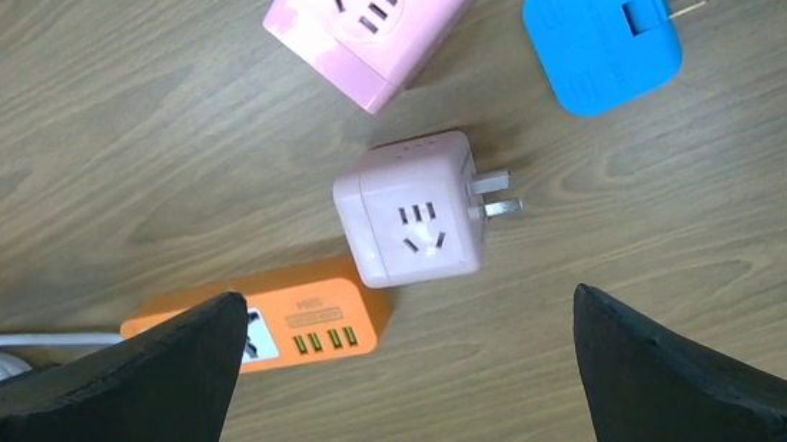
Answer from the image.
- If the image gets a direction arrow showing which way the blue plug must move to reach the gripper, does it point left or right?
- left
- After mirroring the image top-to-bottom, is the blue plug on the right or left side?
- right
- Discarding the one that sits lower in the picture, which of the blue plug or the pale pink cube at (414, 226) is kept?
- the blue plug
